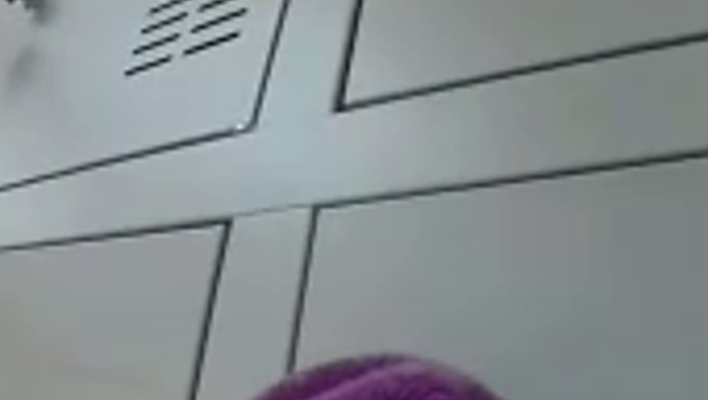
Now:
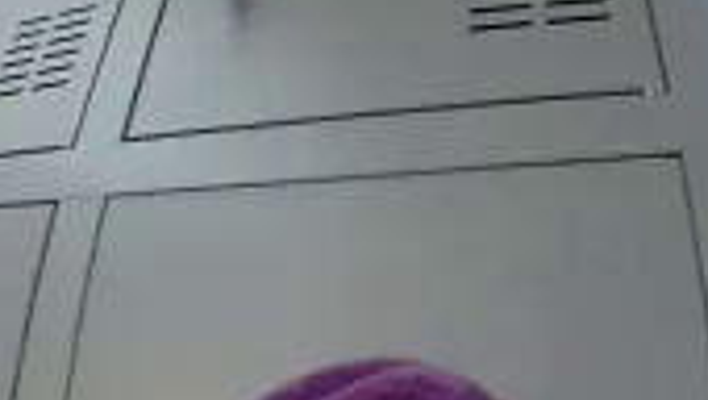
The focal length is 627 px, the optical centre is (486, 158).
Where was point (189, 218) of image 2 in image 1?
[488, 238]
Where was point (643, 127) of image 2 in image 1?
out of view
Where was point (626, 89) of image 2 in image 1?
out of view
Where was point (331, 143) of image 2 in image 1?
out of view
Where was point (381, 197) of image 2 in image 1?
out of view
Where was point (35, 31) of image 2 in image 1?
out of view
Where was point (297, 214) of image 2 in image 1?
out of view
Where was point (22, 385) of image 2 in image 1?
out of view
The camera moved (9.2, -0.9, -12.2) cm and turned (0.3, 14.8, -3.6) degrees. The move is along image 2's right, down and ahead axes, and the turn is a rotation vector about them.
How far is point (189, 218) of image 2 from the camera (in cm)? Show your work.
Same point in image 1: (488, 238)
Lens distortion: too large to triangulate
Depth ~ 25.8 cm
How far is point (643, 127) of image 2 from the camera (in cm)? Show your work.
Same point in image 1: out of view, so can't triangulate
Depth ~ 25.1 cm
